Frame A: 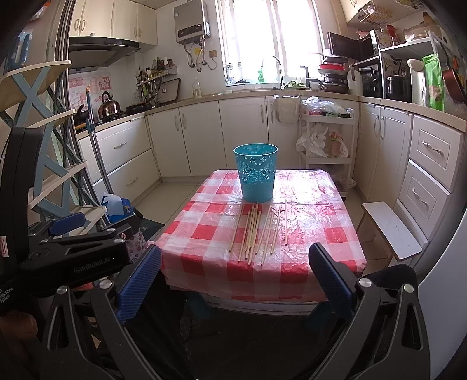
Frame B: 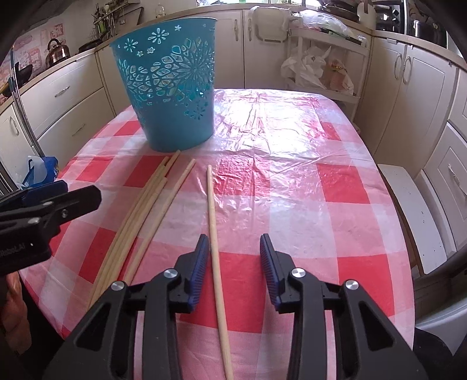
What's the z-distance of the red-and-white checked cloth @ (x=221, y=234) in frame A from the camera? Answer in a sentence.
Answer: The image puts the red-and-white checked cloth @ (x=221, y=234) in frame A at a depth of 17.5 inches.
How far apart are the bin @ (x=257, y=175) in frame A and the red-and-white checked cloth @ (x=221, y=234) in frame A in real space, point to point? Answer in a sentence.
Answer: From the bin @ (x=257, y=175) in frame A to the red-and-white checked cloth @ (x=221, y=234) in frame A it is 7.4 inches.
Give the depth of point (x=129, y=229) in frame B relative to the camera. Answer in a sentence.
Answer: Measured from the camera, point (x=129, y=229) in frame B is 5.6 inches away.
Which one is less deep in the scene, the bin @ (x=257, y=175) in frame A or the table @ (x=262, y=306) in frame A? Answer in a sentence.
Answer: When the bin @ (x=257, y=175) in frame A and the table @ (x=262, y=306) in frame A are compared by distance to the camera, the closer is the bin.
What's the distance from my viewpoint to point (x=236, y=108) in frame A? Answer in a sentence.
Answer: In camera coordinates, point (x=236, y=108) in frame A has a depth of 50.6 inches.
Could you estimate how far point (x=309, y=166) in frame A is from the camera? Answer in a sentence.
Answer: From where the picture was taken, point (x=309, y=166) in frame A is about 45.3 inches away.
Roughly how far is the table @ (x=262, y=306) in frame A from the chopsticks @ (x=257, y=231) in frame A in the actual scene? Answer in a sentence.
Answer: From the table @ (x=262, y=306) in frame A to the chopsticks @ (x=257, y=231) in frame A it is 16.7 inches.
